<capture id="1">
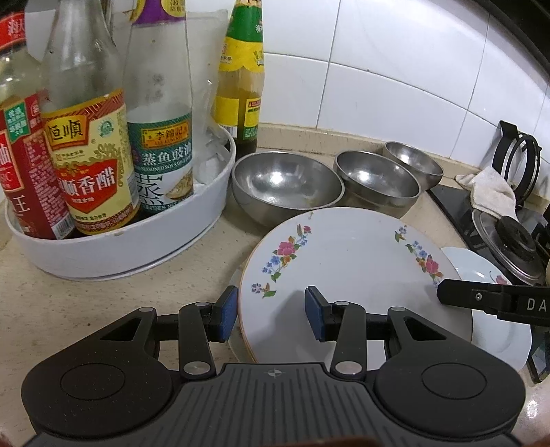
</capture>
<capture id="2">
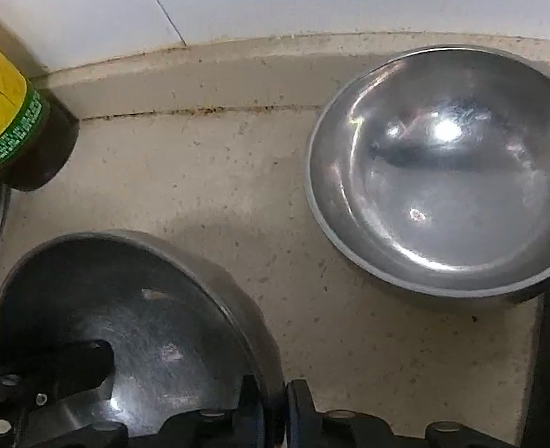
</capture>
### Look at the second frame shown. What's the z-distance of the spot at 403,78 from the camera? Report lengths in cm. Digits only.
19.9

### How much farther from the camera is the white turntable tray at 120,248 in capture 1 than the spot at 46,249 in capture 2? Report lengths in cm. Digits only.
3.8

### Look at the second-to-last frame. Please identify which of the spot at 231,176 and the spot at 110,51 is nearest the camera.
spot at 110,51

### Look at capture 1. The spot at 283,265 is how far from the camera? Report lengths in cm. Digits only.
17.5

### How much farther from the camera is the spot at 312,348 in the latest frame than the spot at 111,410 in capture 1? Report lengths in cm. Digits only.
16.6

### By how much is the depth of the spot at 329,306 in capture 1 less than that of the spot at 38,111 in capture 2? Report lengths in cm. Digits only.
19.3

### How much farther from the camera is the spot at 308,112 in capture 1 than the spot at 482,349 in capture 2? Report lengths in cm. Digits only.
22.8

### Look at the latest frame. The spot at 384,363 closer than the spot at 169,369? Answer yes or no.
No

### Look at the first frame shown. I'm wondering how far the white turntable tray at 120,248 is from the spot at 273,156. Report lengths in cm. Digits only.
19.9

